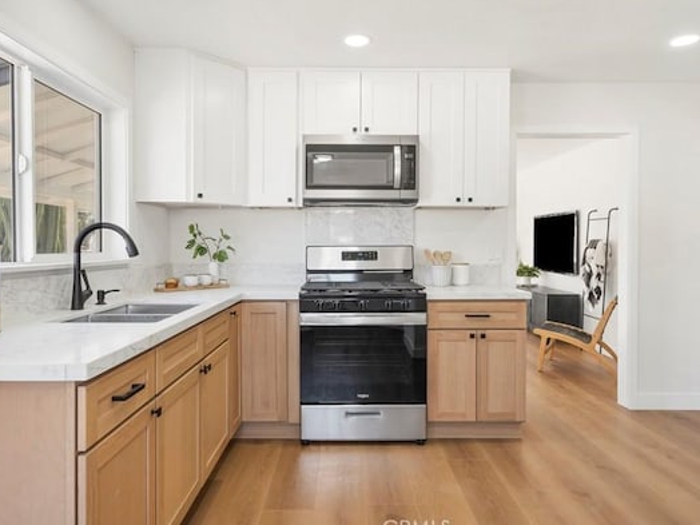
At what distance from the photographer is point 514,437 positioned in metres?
2.78

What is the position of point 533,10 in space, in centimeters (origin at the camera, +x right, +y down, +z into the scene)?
(93, -129, 220)

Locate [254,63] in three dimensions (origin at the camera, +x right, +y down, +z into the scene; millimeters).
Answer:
(-638, -1330, 2876)

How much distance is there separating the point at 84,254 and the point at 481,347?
2.35 m

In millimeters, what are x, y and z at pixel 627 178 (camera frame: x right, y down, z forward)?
(2108, -642, 3313)

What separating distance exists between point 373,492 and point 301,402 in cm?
72

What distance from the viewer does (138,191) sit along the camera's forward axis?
2.73 m

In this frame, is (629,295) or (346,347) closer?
(346,347)

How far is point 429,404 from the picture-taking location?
2719 mm

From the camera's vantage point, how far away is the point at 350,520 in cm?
196

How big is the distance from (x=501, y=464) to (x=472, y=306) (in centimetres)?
90

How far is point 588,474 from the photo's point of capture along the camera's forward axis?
235 centimetres

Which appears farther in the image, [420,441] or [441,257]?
[441,257]

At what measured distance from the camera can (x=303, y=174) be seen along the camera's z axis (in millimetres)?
2853

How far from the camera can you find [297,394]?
272 centimetres

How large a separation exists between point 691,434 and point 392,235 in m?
2.34

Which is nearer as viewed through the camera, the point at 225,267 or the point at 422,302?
the point at 422,302

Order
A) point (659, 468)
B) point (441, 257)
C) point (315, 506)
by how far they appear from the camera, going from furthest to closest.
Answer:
point (441, 257), point (659, 468), point (315, 506)

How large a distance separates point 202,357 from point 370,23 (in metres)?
1.93

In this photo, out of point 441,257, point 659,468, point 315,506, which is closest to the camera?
point 315,506

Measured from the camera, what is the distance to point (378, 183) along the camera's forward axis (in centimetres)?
287

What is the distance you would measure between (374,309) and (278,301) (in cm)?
60

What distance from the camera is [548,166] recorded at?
6.30 meters
